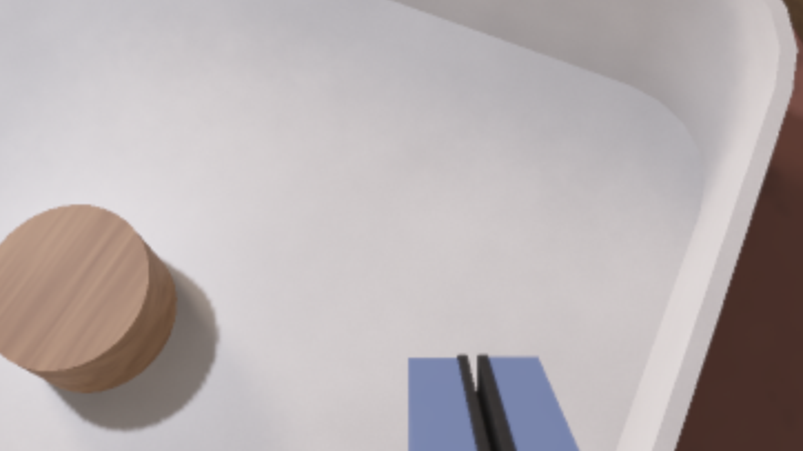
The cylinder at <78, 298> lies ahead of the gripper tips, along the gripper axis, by 13 centimetres.
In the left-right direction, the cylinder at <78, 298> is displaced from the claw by 9 centimetres left.
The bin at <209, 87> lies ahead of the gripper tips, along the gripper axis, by 20 centimetres.
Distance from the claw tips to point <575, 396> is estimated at 15 centimetres.
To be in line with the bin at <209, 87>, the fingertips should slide 7 centimetres left.
